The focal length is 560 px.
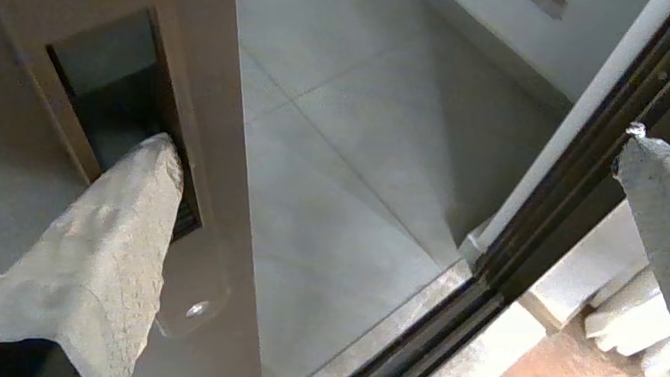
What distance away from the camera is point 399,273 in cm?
128.9

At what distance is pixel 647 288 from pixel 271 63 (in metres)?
1.088

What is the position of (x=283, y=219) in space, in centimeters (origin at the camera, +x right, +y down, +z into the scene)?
(-12.2, 7.2, 133.4)

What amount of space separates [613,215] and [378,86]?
0.829 meters

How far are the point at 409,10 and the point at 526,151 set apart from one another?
58.7 centimetres

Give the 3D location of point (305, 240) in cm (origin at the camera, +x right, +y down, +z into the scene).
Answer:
(-7.0, 11.9, 131.4)

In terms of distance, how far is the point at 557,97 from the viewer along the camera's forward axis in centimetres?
152.2

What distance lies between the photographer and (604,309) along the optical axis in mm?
1108

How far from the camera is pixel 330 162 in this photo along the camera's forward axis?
143.3 cm

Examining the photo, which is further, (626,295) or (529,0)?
(529,0)

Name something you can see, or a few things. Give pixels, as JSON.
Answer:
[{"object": "stile", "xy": [207, 39]}, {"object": "dark recessed handle", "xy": [104, 73]}]

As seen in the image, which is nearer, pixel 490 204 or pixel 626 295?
pixel 626 295

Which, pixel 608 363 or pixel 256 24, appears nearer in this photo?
pixel 608 363

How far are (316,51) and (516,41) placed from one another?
0.562 metres

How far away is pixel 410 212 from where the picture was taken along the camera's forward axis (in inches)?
54.55

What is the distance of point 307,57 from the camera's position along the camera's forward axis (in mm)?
1600

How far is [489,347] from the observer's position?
1.152 metres

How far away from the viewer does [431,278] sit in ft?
4.271
